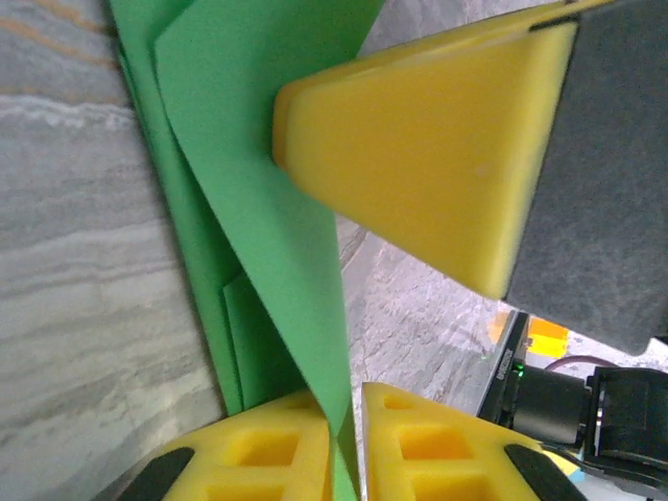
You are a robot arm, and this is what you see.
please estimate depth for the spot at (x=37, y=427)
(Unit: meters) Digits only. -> 0.050
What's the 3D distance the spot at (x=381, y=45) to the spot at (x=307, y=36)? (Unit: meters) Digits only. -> 0.042
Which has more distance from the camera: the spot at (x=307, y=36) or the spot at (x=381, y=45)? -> spot at (x=381, y=45)
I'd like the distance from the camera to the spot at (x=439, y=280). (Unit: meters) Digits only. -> 0.183
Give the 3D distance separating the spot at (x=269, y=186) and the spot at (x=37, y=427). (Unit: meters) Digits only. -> 0.047
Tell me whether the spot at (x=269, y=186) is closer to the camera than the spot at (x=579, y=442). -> yep
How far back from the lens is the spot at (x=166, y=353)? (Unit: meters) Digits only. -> 0.065
